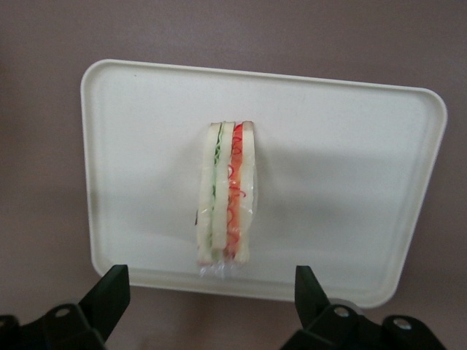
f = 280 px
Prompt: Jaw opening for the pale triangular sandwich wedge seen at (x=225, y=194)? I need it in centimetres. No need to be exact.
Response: 5 cm

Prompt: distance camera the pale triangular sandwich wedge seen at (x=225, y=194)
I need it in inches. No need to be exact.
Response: 10 in

